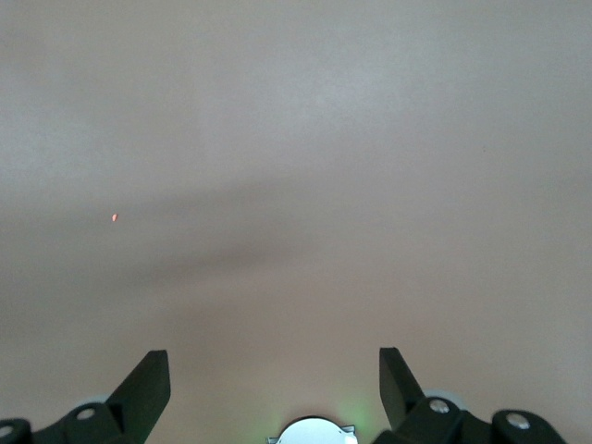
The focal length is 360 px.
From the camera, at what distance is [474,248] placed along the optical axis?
652 millimetres

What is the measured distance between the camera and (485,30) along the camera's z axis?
563 mm

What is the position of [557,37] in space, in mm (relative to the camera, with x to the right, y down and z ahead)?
(414, -298, 568)

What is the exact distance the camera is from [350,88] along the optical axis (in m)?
0.578

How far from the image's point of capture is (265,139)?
59.4 centimetres

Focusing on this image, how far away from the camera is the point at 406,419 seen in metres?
0.103

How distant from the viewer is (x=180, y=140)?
1.938ft

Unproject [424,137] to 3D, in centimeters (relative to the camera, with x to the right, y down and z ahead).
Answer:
(21.2, -14.5, 60.1)

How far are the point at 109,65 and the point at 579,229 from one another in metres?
0.859

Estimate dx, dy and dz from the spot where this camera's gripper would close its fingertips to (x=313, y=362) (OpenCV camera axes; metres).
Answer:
(0.040, 0.212, 0.536)

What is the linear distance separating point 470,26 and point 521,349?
60.7 cm

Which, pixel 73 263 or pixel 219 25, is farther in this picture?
pixel 73 263

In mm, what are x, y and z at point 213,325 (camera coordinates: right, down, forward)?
(-160, 192, 673)

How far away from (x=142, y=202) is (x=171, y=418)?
44.7cm

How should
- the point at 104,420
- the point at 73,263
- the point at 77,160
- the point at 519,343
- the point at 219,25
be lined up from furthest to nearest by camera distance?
the point at 519,343, the point at 73,263, the point at 77,160, the point at 219,25, the point at 104,420

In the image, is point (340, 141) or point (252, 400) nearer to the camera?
point (340, 141)

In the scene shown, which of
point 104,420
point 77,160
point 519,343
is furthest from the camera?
point 519,343

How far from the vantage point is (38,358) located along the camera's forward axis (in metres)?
0.680

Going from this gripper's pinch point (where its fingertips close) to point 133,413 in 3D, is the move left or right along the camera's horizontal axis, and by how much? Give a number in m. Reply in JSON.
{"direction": "left", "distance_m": 0.044}

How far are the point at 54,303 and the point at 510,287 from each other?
0.853 metres

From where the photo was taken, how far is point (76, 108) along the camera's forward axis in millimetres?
574

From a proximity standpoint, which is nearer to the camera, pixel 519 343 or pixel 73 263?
pixel 73 263

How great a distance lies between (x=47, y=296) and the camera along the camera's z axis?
0.650m

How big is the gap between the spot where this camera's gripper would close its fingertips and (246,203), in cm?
47.2

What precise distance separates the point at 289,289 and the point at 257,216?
14.9 centimetres

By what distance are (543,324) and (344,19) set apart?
2.205 ft

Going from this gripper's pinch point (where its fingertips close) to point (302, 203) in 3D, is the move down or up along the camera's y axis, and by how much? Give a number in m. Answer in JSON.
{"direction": "up", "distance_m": 0.095}
